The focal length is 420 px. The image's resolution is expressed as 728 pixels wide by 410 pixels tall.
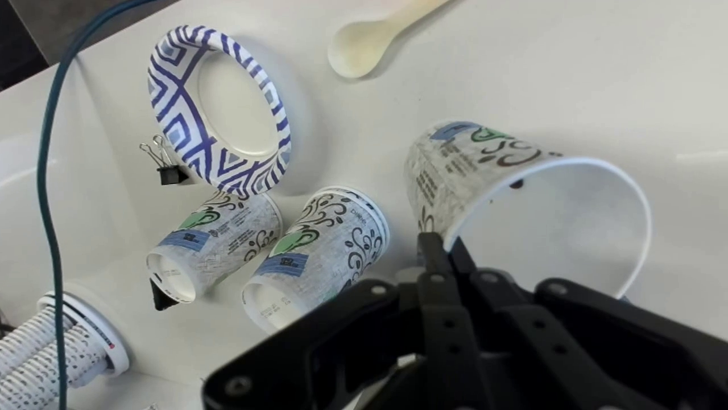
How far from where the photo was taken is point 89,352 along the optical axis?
37.21 inches

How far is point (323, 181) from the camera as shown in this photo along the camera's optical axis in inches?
15.68

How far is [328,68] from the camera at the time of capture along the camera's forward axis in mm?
331

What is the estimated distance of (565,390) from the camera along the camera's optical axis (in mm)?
76

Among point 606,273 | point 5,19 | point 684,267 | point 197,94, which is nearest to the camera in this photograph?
point 606,273

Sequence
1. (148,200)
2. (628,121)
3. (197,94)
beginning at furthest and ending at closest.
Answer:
(148,200) > (197,94) > (628,121)

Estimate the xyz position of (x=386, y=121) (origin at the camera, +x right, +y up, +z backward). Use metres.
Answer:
(0.015, 0.069, -0.334)

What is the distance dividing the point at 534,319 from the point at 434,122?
0.773 feet

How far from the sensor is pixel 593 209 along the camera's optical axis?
0.601 feet

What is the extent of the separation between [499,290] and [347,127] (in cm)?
25.6

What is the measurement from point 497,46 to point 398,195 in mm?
149

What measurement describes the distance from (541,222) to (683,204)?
0.455 ft

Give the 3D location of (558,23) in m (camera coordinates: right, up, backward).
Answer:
(0.114, 0.109, -0.248)

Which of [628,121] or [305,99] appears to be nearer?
[628,121]

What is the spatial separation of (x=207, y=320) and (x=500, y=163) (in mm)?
648

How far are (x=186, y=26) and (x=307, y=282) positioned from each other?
22.4cm

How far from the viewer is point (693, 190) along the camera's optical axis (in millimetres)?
266

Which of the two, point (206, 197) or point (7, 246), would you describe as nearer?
point (206, 197)

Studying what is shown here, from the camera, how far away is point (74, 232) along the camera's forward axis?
2.359ft

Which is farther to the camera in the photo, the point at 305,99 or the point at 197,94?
the point at 197,94

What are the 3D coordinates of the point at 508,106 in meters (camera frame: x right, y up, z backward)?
(0.097, 0.070, -0.287)

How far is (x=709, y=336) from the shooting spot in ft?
0.329

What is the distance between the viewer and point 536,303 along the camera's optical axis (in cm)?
11.9
